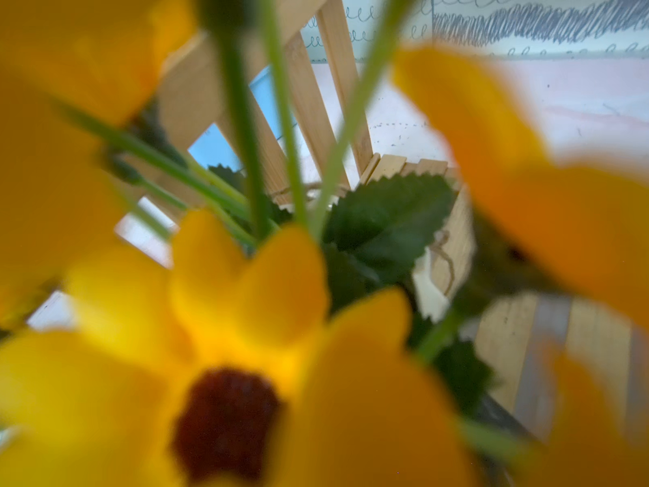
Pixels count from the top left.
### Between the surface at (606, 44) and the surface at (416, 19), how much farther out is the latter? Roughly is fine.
Roughly 7 cm.

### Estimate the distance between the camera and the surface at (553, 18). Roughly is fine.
Roughly 25 cm.

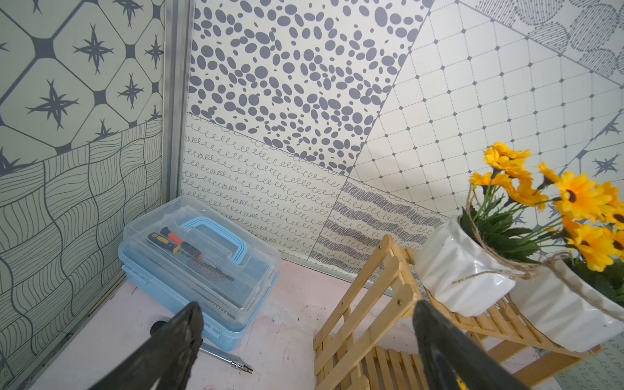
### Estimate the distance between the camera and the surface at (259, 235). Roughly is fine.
Roughly 61 cm.

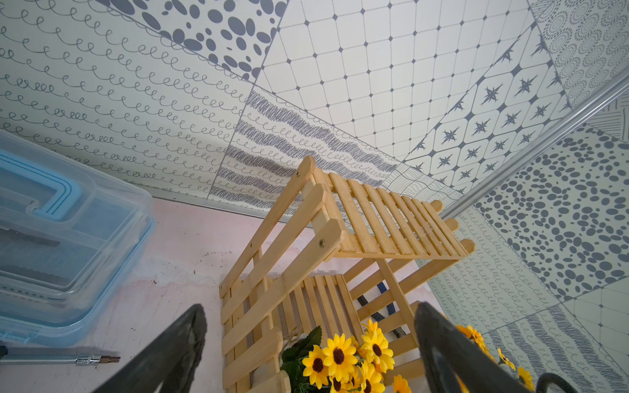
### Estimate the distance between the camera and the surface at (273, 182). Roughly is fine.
Roughly 53 cm.

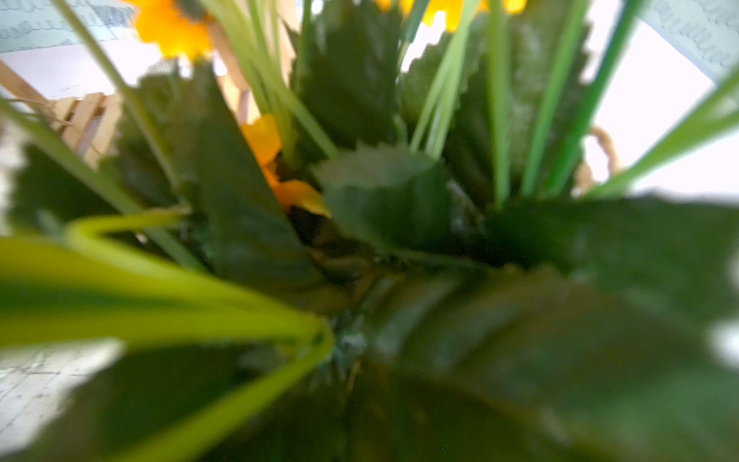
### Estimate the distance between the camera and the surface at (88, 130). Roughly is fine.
Roughly 27 cm.

